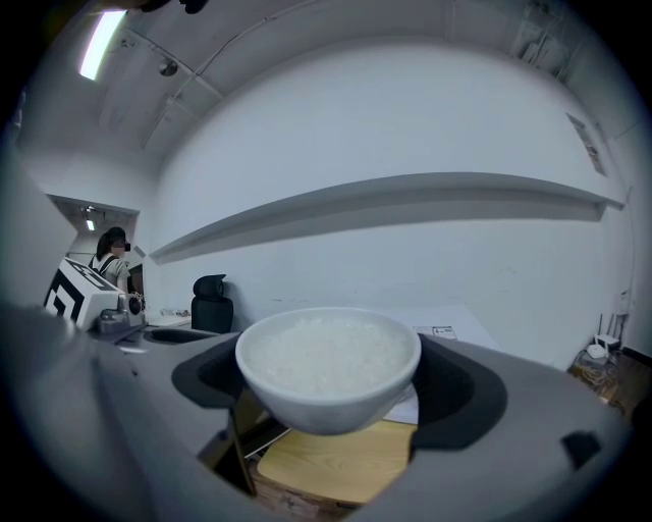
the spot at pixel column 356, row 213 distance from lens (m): 0.793
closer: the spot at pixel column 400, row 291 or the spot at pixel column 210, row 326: spot at pixel column 400, row 291
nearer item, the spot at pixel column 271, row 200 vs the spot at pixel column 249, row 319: spot at pixel column 271, row 200
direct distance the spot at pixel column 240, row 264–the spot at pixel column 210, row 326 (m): 0.496
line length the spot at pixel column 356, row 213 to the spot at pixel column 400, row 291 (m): 0.459
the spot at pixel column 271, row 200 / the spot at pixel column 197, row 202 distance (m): 0.866
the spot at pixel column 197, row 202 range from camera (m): 1.023
